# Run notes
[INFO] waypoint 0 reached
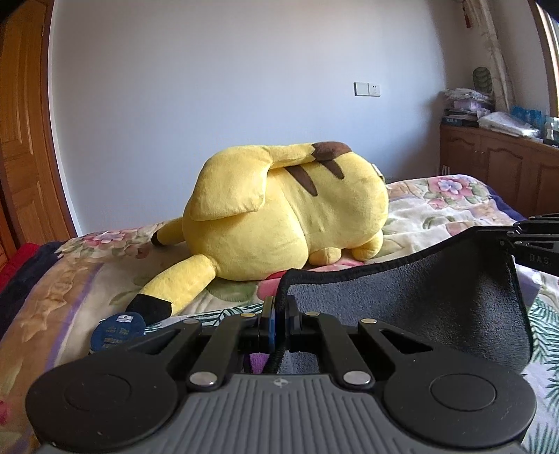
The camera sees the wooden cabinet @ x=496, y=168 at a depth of 102.3 cm.
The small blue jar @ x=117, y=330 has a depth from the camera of 22.0 cm.
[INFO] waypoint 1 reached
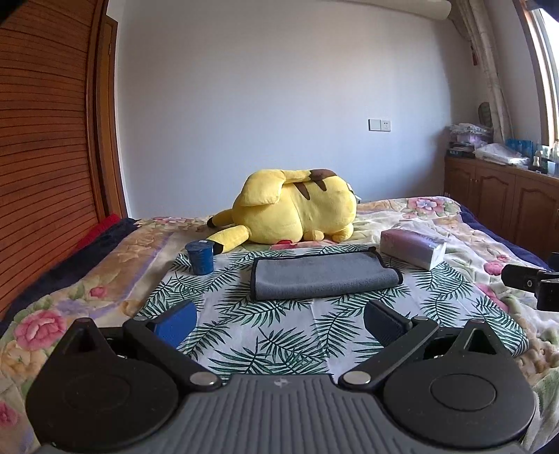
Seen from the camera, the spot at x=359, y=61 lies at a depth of 142.7 cm.
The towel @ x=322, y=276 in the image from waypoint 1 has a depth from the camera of 50.8 cm.
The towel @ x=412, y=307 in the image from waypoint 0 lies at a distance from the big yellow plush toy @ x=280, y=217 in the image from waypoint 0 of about 26.4 cm.
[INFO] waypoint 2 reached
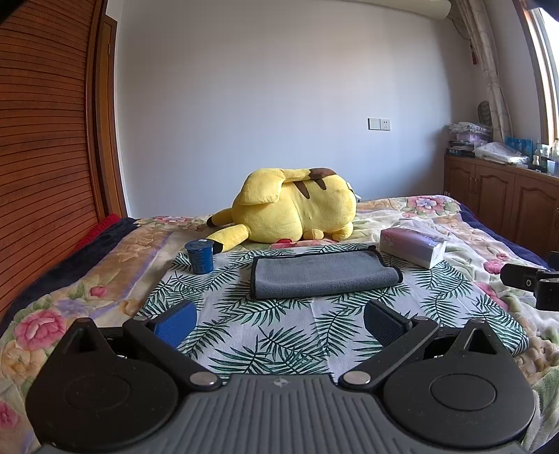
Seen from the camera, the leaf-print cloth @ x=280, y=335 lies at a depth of 36.5 cm.
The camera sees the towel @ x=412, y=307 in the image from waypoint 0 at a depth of 18.8 cm.
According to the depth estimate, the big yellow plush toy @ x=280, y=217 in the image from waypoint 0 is 40.9 cm from the camera.
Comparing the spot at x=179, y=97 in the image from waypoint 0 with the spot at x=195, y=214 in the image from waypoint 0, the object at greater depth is the spot at x=179, y=97 in the image from waypoint 0.
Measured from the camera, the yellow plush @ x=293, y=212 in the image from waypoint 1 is 75.1 cm away.
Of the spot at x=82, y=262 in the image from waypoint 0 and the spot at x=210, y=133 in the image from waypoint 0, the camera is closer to the spot at x=82, y=262 in the image from waypoint 0.
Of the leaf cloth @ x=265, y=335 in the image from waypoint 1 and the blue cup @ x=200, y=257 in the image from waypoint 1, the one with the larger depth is the blue cup.
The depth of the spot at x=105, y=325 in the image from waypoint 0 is 22.4 cm.
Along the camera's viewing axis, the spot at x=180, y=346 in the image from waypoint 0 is 7.3 cm out.
